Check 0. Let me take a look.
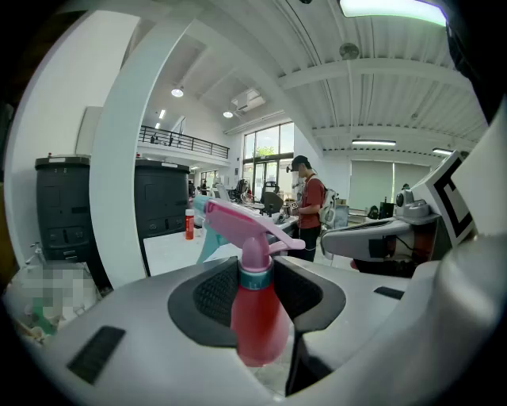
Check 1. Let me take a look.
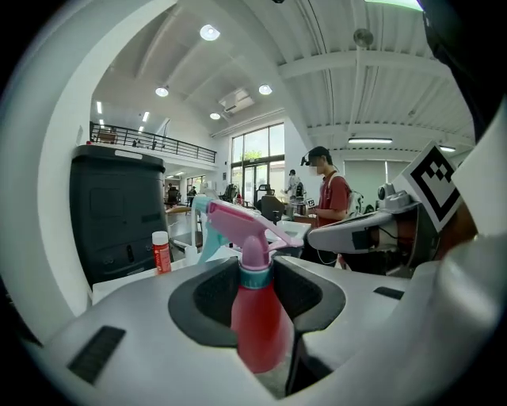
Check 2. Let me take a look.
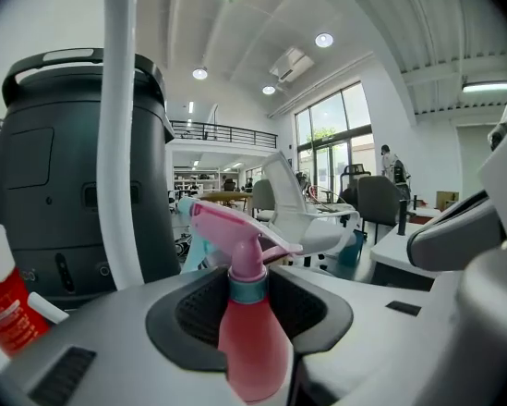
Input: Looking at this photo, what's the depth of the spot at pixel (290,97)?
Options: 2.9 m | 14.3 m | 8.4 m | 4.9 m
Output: 4.9 m
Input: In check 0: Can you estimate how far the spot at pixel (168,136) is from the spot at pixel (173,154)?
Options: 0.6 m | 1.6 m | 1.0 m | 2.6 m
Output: 1.0 m
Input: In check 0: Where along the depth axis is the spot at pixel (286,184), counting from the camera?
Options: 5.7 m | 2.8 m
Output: 5.7 m
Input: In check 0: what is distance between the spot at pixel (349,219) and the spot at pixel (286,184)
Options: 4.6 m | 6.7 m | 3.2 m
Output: 3.2 m
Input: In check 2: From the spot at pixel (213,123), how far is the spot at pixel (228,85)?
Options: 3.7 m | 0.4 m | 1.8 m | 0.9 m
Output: 1.8 m
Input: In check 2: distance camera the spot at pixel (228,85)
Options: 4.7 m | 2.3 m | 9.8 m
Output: 4.7 m
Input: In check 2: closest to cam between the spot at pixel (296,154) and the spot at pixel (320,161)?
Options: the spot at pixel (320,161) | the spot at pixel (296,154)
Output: the spot at pixel (320,161)
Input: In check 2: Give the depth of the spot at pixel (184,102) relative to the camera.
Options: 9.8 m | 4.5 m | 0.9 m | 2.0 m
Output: 4.5 m
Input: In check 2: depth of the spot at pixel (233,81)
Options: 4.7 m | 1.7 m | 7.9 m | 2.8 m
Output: 4.7 m
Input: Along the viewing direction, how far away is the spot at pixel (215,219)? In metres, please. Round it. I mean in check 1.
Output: 0.1 m
